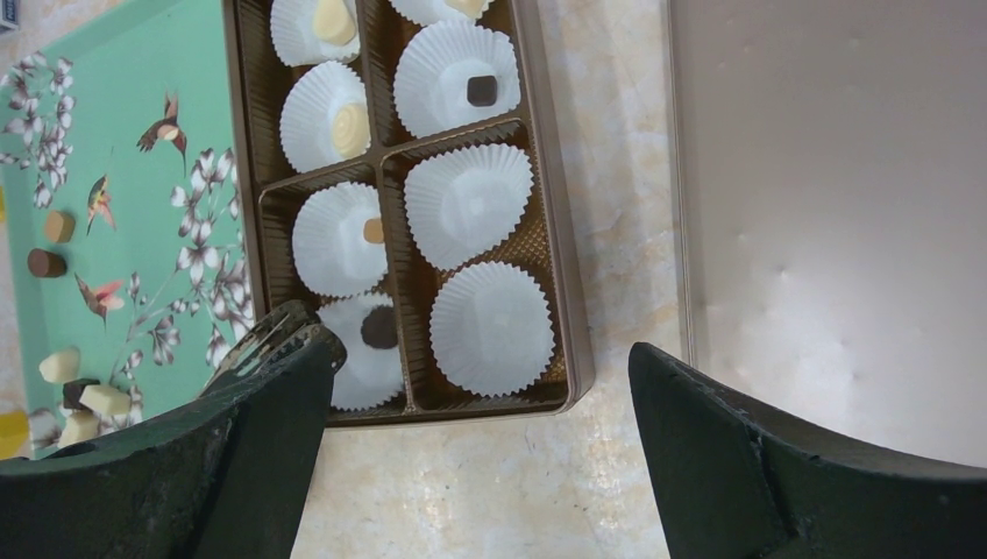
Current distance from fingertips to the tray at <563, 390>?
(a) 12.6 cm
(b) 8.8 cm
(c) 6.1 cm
a
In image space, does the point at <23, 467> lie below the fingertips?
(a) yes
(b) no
a
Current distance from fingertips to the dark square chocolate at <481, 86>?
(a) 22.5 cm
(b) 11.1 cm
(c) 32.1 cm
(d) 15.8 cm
a
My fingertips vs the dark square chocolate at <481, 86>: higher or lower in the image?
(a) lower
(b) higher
a
